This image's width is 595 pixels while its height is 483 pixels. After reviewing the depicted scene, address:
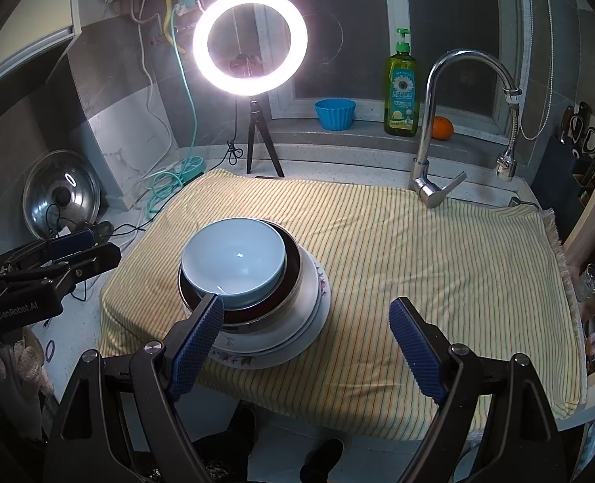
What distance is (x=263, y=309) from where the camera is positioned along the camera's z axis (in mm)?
222

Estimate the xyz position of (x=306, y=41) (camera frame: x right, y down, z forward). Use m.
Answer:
(0.014, -0.399, 0.370)

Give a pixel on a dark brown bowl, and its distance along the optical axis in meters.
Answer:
[291,275], 0.243 meters

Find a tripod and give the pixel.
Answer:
(253, 122)

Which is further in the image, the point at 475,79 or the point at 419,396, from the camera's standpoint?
the point at 475,79

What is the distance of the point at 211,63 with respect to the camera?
1.384ft

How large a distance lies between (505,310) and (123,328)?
64.0 centimetres

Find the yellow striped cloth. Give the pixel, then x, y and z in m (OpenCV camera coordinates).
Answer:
(422, 259), at (0.195, 0.030, 0.348)

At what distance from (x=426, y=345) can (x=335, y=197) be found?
423 mm

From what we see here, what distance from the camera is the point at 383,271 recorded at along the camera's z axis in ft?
1.14

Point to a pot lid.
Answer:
(61, 196)

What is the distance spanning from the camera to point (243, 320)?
0.716ft

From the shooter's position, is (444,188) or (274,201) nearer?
(444,188)

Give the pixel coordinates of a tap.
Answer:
[426,128]

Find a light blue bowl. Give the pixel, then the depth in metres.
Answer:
[234,261], 0.250 metres

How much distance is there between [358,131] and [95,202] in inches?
33.63

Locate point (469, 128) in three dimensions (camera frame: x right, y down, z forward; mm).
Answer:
(488, -317, 516)

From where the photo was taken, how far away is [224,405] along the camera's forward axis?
877 millimetres

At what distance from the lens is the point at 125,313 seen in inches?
13.75

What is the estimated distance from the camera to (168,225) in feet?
1.61

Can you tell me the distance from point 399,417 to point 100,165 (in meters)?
0.91

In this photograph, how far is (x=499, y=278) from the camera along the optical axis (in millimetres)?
293
